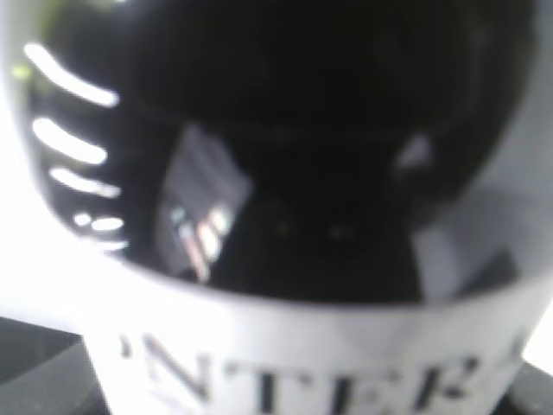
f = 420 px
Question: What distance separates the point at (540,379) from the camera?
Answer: That's 7.1 centimetres.

